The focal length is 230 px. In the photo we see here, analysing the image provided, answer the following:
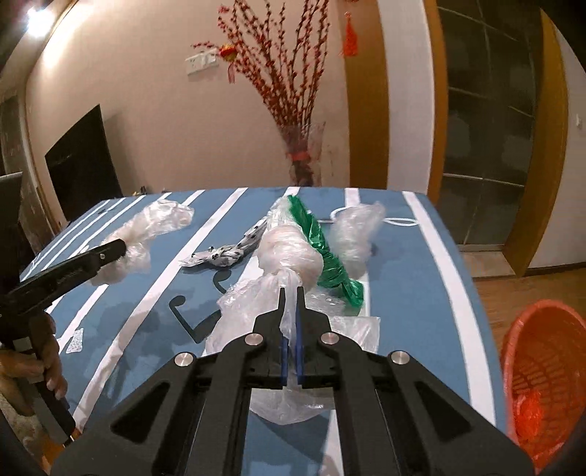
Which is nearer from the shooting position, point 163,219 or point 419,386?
point 419,386

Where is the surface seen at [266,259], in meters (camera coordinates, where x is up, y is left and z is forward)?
(-0.014, 0.017, 0.147)

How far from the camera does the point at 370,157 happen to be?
0.83 m

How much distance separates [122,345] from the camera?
19.2 cm

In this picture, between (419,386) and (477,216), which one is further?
(477,216)

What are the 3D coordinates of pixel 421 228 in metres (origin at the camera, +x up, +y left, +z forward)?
(0.016, -0.214, 0.334)

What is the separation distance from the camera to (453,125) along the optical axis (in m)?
0.88

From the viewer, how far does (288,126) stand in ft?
1.69

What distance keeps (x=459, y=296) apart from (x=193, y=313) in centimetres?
31.9

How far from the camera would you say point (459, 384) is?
0.424 feet

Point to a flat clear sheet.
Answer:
(344,322)

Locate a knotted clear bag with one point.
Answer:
(289, 253)

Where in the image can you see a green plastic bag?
(322, 253)

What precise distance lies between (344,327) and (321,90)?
85.4 cm

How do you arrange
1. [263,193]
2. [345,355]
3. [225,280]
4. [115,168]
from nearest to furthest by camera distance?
[345,355] → [225,280] → [263,193] → [115,168]

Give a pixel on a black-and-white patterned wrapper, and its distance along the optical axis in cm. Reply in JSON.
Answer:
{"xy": [227, 253], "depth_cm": 29.5}

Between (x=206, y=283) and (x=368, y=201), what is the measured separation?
333mm

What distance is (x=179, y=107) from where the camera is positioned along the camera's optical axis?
839mm

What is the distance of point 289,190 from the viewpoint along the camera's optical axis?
0.50m

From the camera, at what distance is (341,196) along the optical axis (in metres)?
0.46

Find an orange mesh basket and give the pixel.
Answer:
[542, 359]

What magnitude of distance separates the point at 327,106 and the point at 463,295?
790 mm

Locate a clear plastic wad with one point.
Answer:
(355, 231)
